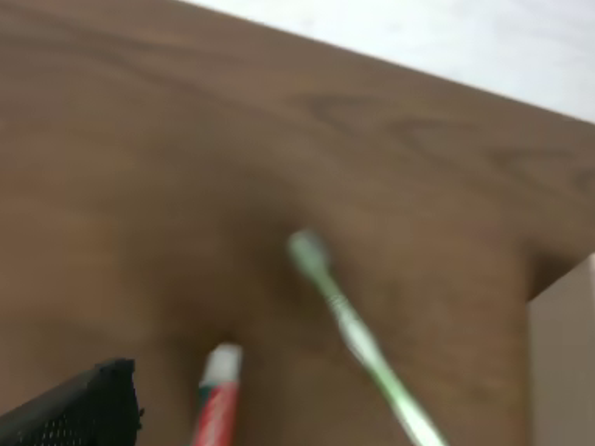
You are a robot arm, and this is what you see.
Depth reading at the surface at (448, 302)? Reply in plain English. About 15.6 inches.
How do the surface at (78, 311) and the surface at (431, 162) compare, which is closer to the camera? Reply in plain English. I'd say the surface at (78, 311).
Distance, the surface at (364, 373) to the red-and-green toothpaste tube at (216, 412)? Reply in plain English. Just about 4.1 inches.
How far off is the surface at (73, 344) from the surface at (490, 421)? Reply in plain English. 11.1 inches
